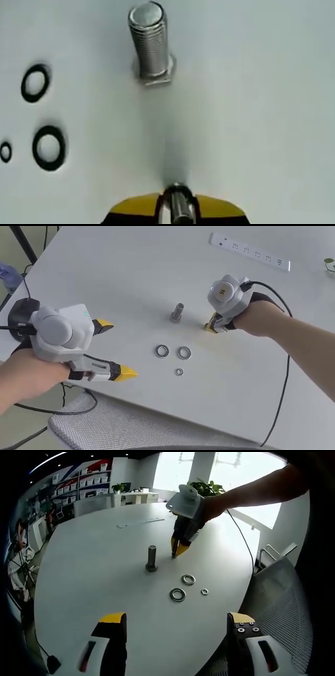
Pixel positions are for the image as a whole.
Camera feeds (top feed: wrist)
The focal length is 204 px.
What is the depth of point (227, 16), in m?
0.167
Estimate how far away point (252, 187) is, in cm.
13.4
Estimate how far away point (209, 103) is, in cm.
14.8
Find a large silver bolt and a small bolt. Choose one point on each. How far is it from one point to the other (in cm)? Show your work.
Large silver bolt: pixel (149, 43), depth ≈ 10.0 cm
Small bolt: pixel (181, 209), depth ≈ 10.4 cm
Offset in the image plane ≈ 9.1 cm
Depth offset = 10.4 − 10.0 = 0.4 cm
Distance = √(offset in the image plane² + depth offset²) = √(9.1² + 0.4²) = 9.1 cm
